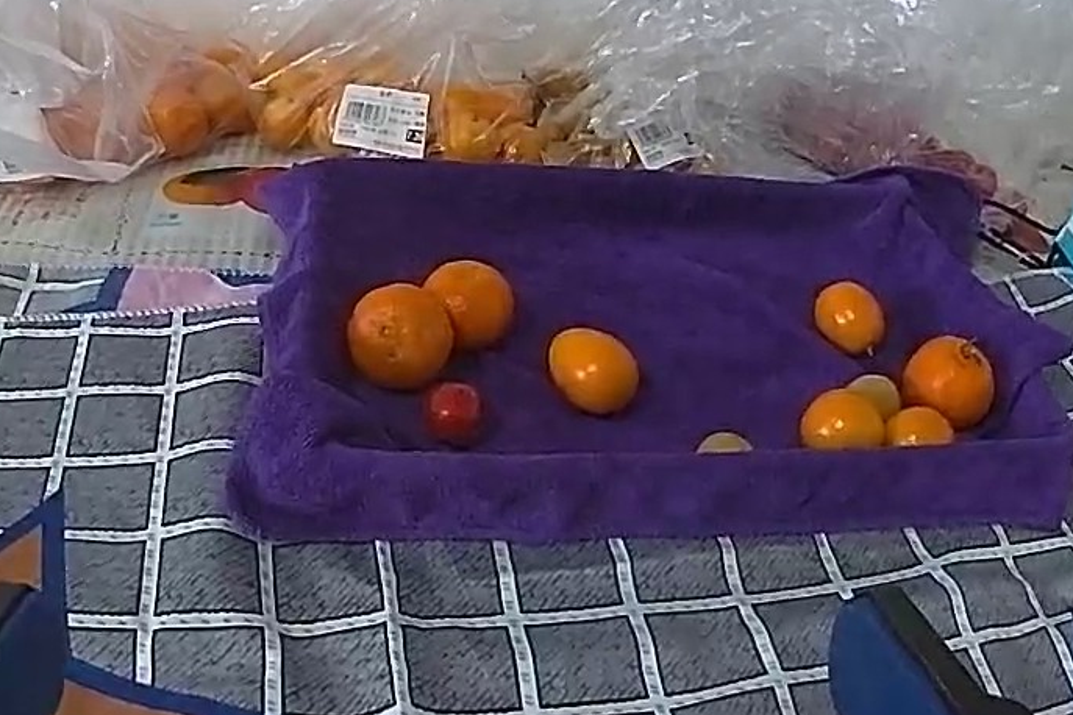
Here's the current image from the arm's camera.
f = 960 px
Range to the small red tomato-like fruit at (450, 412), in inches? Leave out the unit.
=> 14.1
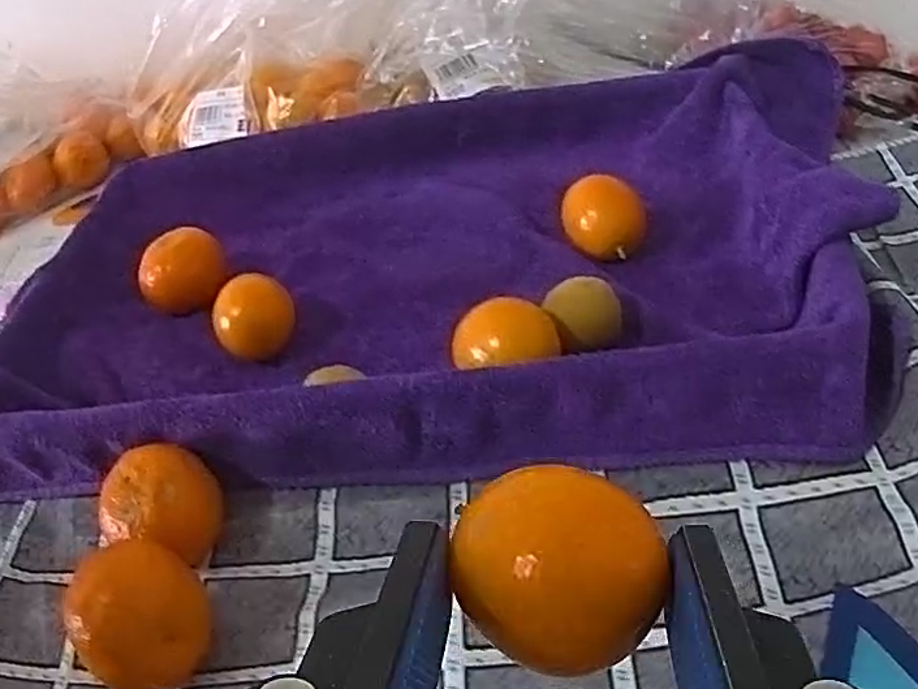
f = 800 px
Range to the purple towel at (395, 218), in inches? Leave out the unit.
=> 14.3
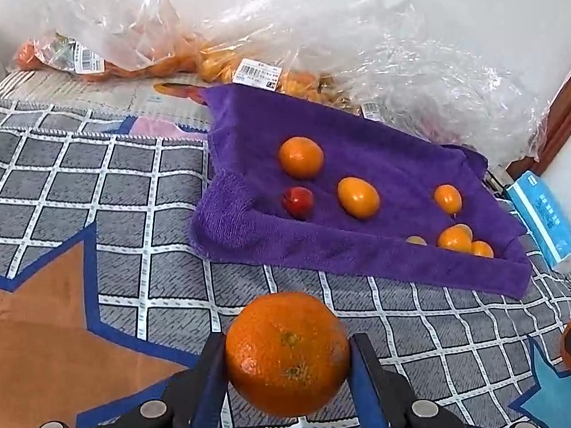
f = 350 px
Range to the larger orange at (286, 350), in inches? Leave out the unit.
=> 3.8
